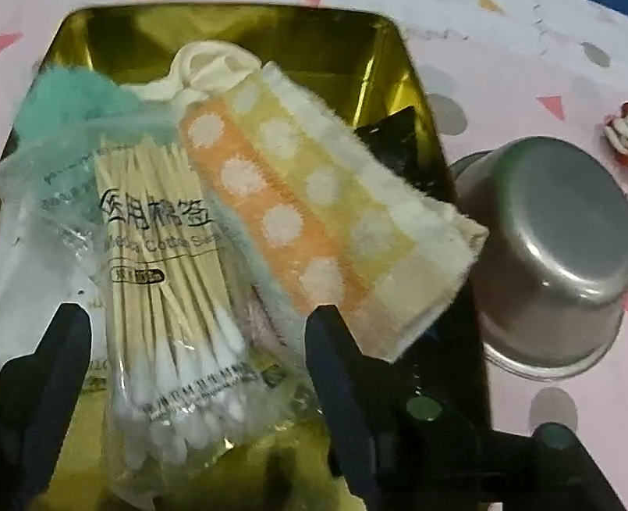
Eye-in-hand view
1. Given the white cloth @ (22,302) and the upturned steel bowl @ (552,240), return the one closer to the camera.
the white cloth
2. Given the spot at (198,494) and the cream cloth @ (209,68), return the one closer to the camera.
the spot at (198,494)
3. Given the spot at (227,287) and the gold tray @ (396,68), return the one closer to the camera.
the spot at (227,287)
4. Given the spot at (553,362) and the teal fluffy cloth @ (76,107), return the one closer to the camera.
the teal fluffy cloth @ (76,107)
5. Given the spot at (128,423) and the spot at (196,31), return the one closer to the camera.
the spot at (128,423)
